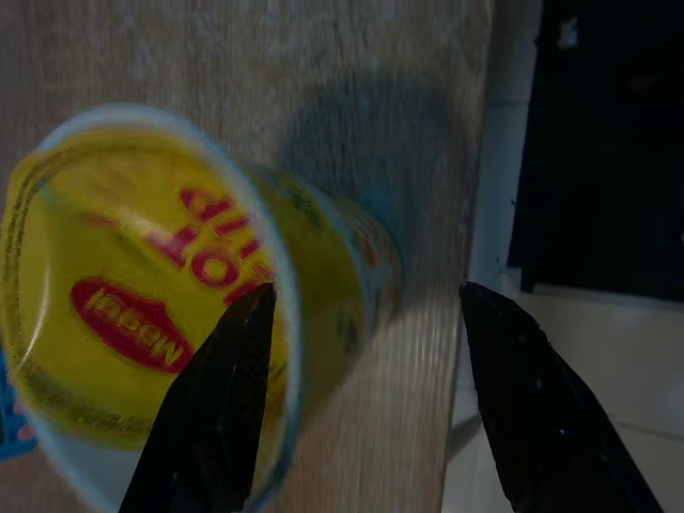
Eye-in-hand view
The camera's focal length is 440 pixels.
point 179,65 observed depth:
19cm
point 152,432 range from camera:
7cm
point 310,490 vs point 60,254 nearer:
point 60,254
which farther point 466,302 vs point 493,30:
point 493,30
